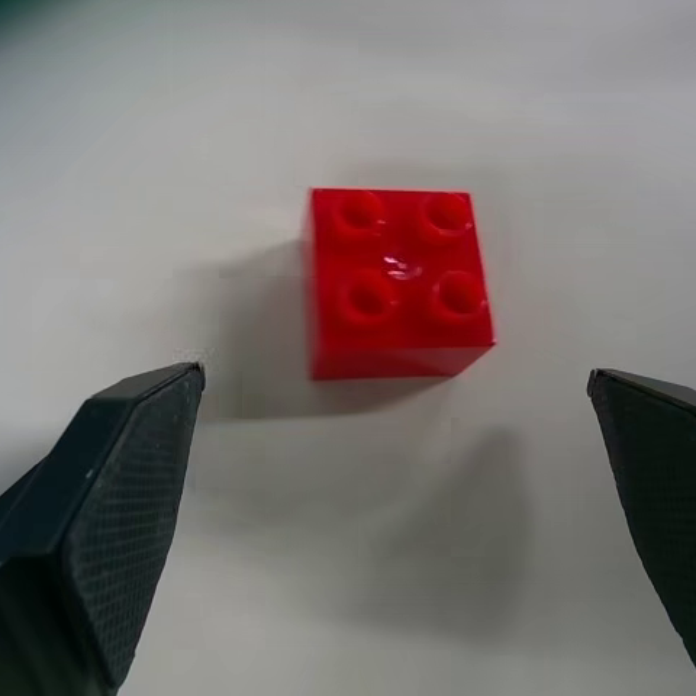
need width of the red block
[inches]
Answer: Around 1.2 inches
